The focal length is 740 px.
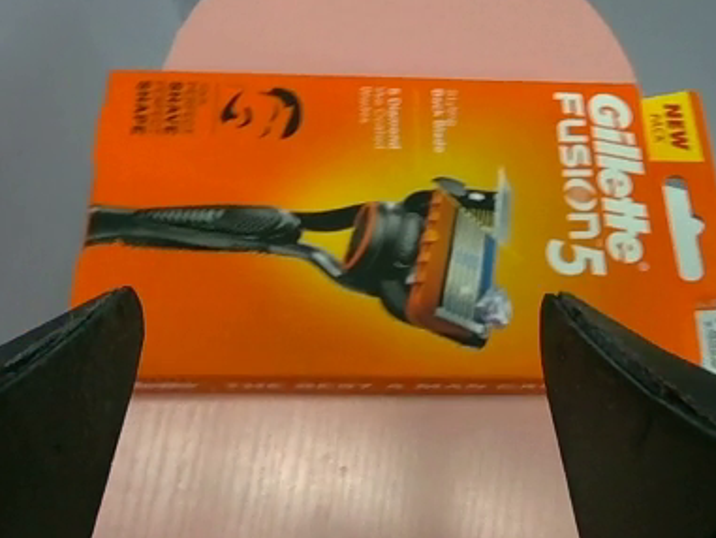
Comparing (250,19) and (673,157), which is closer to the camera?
(673,157)

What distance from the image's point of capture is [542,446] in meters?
0.222

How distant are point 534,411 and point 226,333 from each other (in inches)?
3.74

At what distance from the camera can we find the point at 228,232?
0.211m

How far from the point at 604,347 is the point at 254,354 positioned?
112 millimetres

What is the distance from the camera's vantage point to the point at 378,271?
21.0cm

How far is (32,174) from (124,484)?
260mm

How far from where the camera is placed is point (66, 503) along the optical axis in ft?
0.373

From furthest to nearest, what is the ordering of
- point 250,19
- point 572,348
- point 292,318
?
1. point 250,19
2. point 292,318
3. point 572,348

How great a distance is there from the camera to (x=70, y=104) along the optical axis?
439mm

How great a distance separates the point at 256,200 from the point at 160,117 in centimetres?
4.0

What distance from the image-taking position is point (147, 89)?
22.4 cm

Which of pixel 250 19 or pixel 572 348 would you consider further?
pixel 250 19

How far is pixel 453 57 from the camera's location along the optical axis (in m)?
0.271

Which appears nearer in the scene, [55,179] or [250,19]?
[250,19]

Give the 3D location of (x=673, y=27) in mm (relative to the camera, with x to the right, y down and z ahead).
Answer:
(213, -163, 482)

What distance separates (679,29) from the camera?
483 mm

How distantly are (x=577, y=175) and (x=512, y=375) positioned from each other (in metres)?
0.065

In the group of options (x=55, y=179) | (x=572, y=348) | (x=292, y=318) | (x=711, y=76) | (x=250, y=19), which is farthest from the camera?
(x=711, y=76)

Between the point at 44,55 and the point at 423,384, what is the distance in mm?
301

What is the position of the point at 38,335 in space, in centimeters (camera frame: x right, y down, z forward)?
(-4.9, 1.0, 11.3)

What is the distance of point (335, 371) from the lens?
0.661 feet

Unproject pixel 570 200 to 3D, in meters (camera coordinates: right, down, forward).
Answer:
(0.064, -0.021, 0.220)
